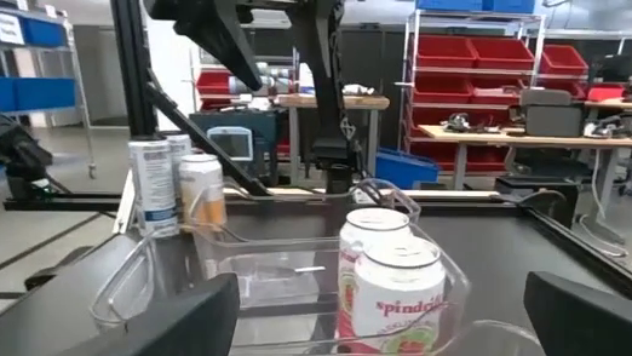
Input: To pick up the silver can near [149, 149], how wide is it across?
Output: Maybe 54 millimetres.
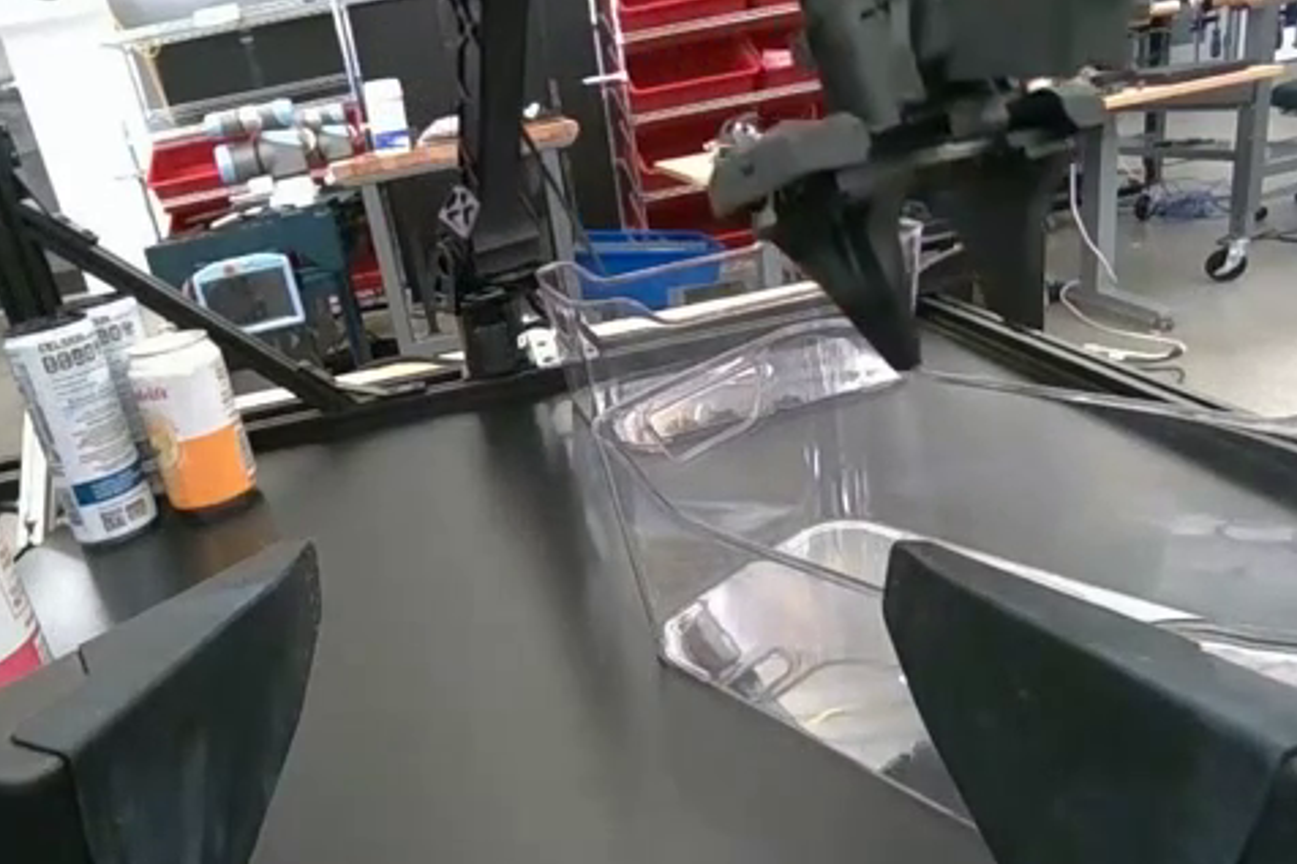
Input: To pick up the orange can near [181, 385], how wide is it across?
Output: Maybe 60 millimetres.
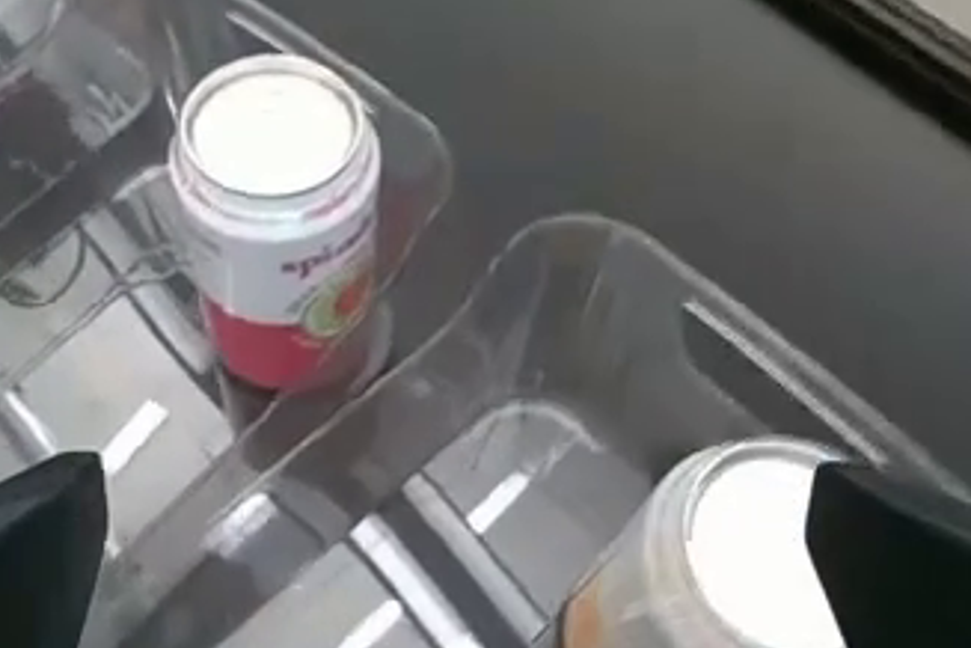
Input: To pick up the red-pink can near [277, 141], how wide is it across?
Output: Maybe 59 millimetres.
